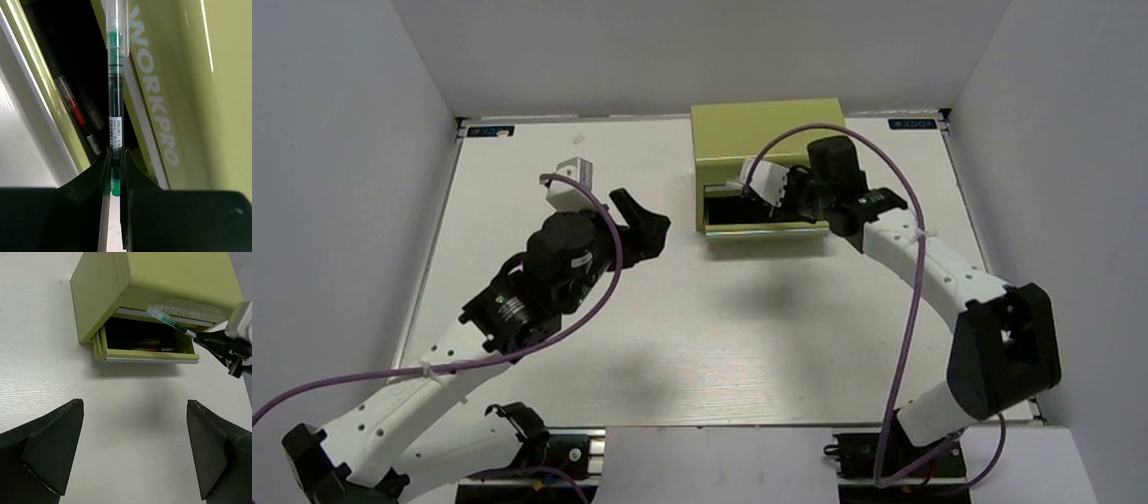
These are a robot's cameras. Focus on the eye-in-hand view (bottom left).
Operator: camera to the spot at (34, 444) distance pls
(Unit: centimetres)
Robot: around 8.6 centimetres
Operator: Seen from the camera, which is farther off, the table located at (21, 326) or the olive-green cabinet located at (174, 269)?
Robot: the table
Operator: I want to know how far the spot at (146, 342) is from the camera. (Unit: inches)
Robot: around 19.9 inches
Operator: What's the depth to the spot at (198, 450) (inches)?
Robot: around 4.5 inches
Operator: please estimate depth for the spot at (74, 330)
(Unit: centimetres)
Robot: around 46.0 centimetres
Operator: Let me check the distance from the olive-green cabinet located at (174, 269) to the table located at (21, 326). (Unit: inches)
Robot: around 11.1 inches
